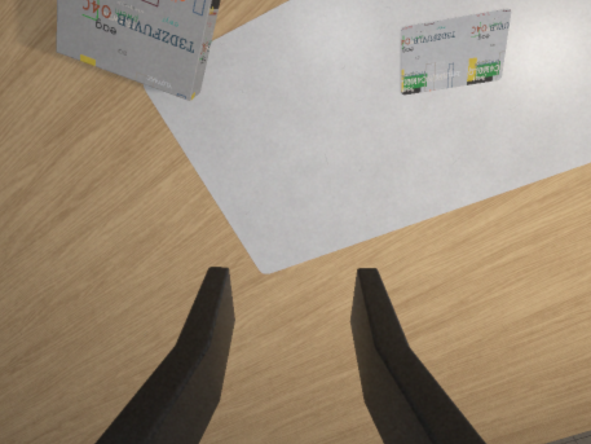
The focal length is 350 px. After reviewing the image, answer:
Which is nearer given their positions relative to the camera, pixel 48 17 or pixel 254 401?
pixel 48 17

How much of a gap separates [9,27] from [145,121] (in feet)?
0.400

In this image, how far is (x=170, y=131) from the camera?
329 mm

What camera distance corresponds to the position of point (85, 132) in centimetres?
33.0

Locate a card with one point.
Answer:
[454,52]

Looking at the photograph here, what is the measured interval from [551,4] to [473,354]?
1.396 ft

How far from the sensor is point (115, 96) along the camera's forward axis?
12.32 inches

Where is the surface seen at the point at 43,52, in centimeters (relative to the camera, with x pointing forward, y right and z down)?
(29.4, -21.5, -14.4)

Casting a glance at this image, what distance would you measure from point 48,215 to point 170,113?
0.190m

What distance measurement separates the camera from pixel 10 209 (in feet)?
1.228

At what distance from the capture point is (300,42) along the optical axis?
289 millimetres

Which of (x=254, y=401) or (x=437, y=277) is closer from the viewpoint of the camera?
(x=437, y=277)

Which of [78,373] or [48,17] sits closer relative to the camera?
[48,17]

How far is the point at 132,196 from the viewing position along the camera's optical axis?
366 millimetres

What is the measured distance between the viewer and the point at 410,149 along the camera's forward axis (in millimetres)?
337

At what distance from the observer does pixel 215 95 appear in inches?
12.25

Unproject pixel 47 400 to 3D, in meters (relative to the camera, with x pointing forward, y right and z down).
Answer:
(0.560, -0.401, 0.289)

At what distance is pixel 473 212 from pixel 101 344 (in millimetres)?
514

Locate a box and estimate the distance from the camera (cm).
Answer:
(141, 25), 25.1 cm
